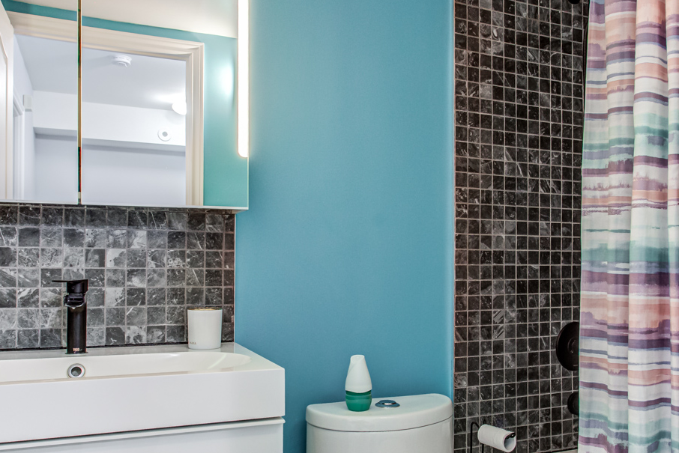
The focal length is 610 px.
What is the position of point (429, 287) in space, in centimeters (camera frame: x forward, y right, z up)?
(195, 29, -20)

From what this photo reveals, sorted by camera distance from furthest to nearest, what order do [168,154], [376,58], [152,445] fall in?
1. [376,58]
2. [168,154]
3. [152,445]

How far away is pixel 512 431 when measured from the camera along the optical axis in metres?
1.99

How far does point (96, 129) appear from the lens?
4.92 feet

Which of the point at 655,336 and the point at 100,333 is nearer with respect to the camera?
the point at 655,336

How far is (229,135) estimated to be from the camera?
1.65 metres

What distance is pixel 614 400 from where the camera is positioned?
1315mm

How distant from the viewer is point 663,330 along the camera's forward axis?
1.25m

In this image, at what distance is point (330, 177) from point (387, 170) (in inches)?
7.4

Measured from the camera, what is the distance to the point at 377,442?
1.57 metres

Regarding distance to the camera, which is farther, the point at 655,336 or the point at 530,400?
the point at 530,400

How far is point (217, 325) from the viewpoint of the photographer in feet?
5.28

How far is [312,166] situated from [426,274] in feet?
1.65

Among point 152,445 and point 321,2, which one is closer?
point 152,445

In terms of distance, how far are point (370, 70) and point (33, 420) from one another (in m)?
1.33

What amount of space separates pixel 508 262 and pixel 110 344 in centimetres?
126

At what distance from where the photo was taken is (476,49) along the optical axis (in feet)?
6.65

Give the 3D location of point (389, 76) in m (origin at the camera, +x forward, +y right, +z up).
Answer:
(1.93, 0.15, 0.46)

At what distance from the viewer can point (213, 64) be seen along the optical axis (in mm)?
1640

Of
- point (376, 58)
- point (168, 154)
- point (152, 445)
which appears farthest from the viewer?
point (376, 58)

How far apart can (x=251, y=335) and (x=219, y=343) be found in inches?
5.1

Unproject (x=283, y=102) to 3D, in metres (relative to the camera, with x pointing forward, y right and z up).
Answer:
(1.79, -0.16, 0.35)

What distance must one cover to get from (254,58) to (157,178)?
1.51 ft
